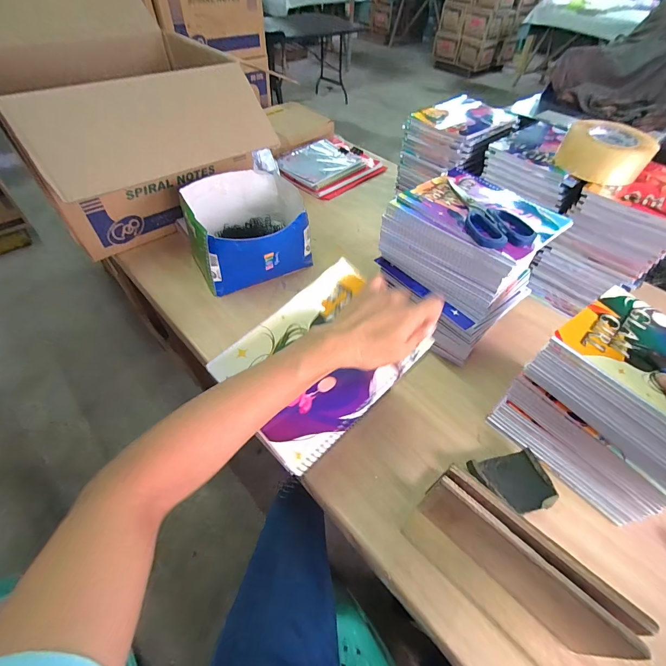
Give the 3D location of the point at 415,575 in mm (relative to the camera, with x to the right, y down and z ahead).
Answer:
(95, 279, 385)

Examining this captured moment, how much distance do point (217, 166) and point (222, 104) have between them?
0.130 metres

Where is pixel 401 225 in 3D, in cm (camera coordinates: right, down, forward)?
(10.3, -16.2, 50.2)

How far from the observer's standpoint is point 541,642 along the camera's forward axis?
0.346 metres

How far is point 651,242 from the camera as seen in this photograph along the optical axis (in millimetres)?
536

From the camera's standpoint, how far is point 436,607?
0.368 meters

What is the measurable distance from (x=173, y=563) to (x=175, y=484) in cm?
116.8

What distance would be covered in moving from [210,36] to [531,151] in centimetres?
113.6

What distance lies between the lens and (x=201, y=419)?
0.917 ft

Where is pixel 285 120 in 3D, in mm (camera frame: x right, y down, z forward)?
(-165, -732, 1150)

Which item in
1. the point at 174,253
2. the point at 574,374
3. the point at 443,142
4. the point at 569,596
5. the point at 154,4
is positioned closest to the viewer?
the point at 569,596

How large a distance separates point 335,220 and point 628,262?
2.014 feet

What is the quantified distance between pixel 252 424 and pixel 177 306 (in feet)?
1.476

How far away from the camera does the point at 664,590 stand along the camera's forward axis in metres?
0.398

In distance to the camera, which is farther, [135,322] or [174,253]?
[135,322]

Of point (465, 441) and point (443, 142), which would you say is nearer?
point (465, 441)

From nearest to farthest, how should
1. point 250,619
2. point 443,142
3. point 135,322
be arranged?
point 250,619 < point 443,142 < point 135,322

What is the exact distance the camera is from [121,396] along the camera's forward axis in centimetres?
176.2

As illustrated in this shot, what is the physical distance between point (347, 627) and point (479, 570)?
1.035 ft

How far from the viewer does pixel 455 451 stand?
491 mm

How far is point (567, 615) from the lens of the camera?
321mm

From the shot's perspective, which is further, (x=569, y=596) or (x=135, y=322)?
(x=135, y=322)

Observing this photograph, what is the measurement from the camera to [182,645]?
1034 mm
